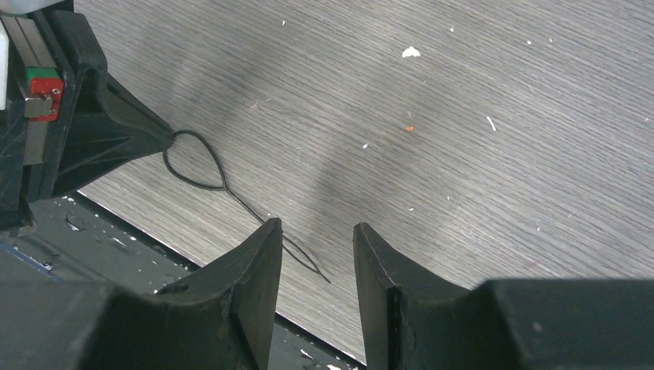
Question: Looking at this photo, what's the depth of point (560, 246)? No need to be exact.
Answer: 199 mm.

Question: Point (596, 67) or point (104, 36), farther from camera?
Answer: Point (104, 36).

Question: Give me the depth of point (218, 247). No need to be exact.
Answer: 230 mm.

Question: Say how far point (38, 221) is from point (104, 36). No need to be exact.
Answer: 146 mm.

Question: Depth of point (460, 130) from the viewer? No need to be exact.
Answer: 203 mm.

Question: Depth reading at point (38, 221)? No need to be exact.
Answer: 248 mm.

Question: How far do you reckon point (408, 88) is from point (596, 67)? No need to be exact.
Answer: 106 mm.

